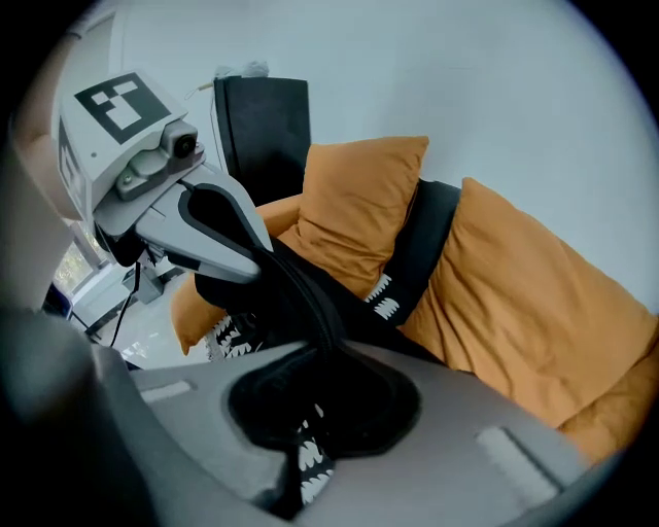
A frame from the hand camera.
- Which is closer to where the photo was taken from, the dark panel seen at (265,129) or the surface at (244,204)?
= surface at (244,204)
